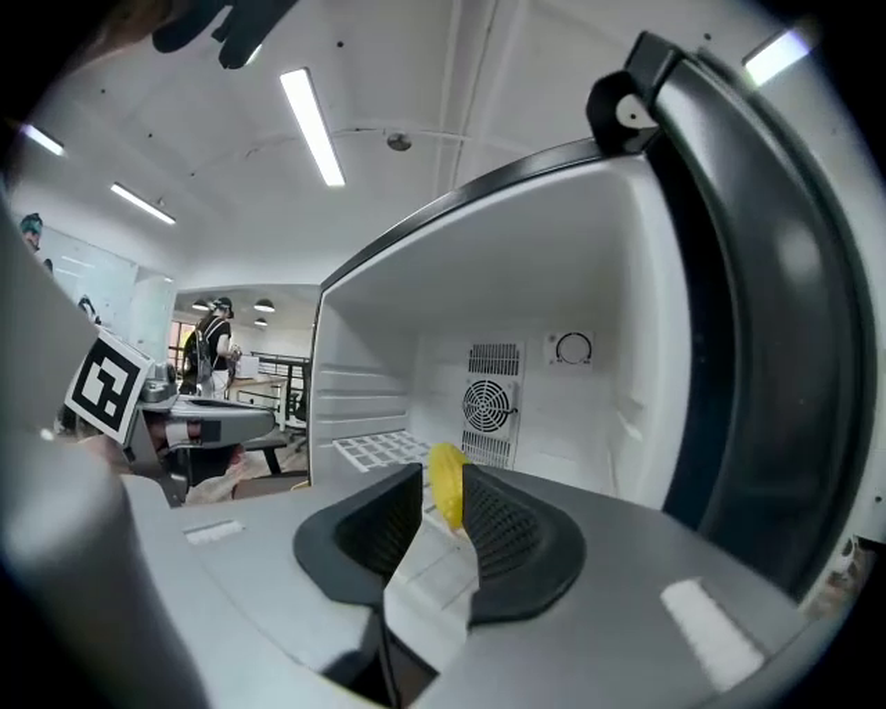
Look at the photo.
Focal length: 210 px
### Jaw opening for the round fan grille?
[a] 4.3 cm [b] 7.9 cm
b

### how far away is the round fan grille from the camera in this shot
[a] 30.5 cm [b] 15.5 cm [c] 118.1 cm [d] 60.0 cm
a

